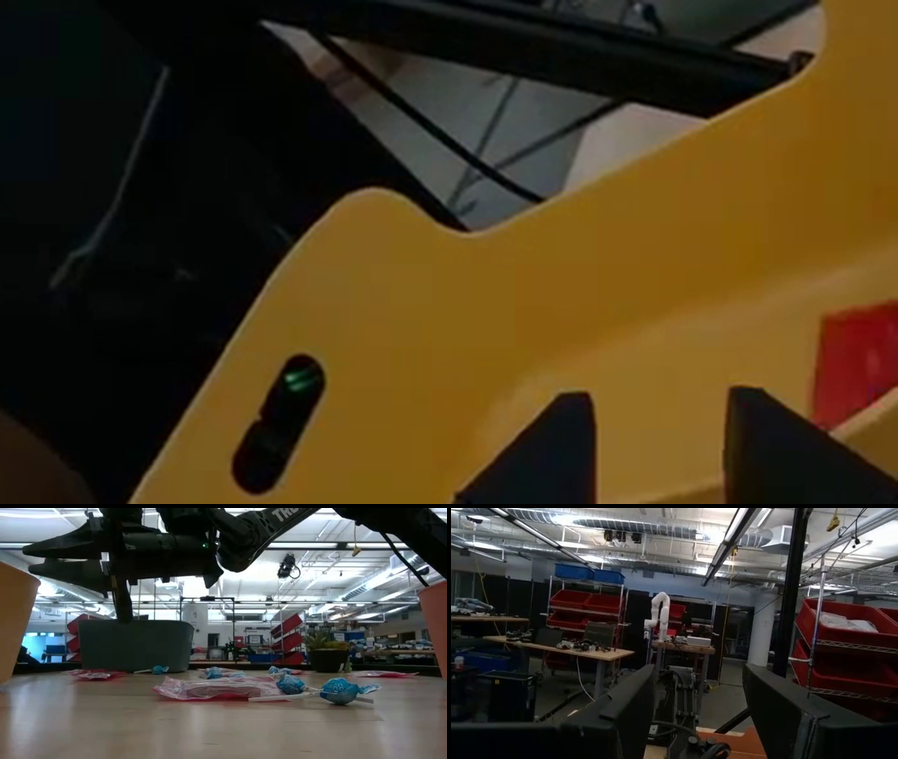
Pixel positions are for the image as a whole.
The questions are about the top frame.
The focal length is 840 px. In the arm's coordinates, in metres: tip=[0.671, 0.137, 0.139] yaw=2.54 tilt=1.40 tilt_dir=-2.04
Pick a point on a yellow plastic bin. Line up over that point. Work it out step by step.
Yellow plastic bin: pixel (583, 300)
Where the gripper would land: (704, 480)
Error right in the picture ≈ -0.079 m
Error up in the picture ≈ 0.204 m
Picture right, in the arm's axes = (cos(yaw), sin(yaw)) = (cos(2.54), sin(2.54)) = (-0.824, 0.566)
Picture up, in the arm's axes = (-sin(yaw), cos(yaw)) = (-0.566, -0.824)
Move = error right × picture right + error up × picture up = -0.079 × (-0.824, 0.566) + 0.204 × (-0.566, -0.824) = (-0.050, -0.213) m
New position = tip + move = (0.671, 0.137) + (-0.050, -0.213) = (0.621, -0.076) m
Distance to move = √((-0.050)² + (-0.213)²) = 0.219 m
Lined up before moving (within 0.02 m)? 0.219 ≥ 0.02, so no
